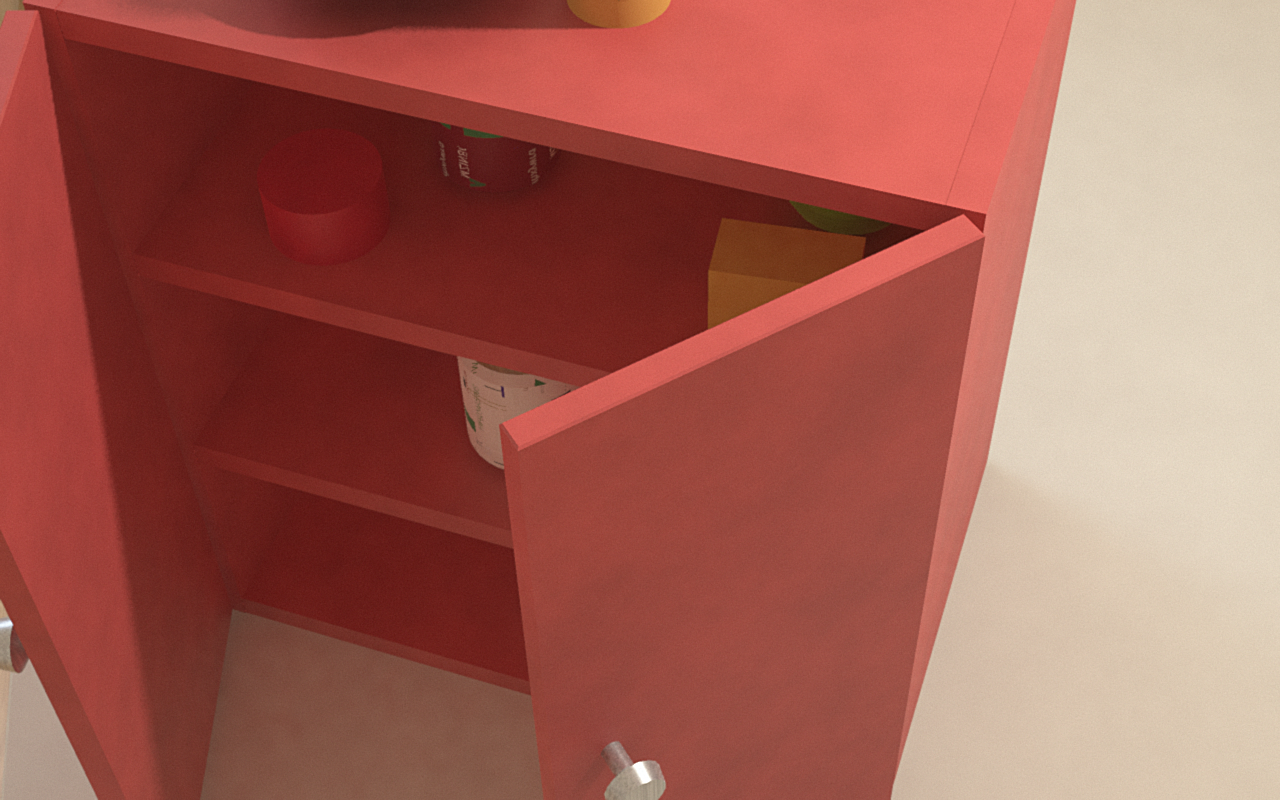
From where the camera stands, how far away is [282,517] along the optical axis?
3.950 feet

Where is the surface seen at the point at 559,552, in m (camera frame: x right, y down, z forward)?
(-0.030, 0.058, 0.725)

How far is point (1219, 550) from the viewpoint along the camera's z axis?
120.1cm

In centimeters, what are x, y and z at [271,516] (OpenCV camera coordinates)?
(-22.8, 7.2, 118.7)

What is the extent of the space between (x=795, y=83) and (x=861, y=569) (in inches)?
8.76

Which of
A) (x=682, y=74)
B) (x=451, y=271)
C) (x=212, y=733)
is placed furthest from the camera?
(x=212, y=733)

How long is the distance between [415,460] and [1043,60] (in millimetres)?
407

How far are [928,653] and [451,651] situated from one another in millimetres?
282

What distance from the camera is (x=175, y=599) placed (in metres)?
1.049

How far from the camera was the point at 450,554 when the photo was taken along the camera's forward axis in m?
1.191

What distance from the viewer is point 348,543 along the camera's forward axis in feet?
3.930

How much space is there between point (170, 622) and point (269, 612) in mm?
140

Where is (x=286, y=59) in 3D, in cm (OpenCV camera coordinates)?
(-14.8, -14.2, 80.4)

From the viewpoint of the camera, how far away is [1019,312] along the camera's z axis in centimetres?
133.3

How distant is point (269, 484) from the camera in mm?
1172

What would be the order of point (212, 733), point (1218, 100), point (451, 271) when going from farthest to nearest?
point (1218, 100) → point (212, 733) → point (451, 271)

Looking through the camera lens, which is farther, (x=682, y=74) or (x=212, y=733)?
(x=212, y=733)

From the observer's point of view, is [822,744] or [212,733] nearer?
[822,744]

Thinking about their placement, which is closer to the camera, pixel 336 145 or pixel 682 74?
pixel 682 74

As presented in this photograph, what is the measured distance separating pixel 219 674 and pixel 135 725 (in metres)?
0.178

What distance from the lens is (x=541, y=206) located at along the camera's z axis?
0.958m

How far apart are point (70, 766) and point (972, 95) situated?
667 mm

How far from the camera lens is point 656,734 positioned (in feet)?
2.850
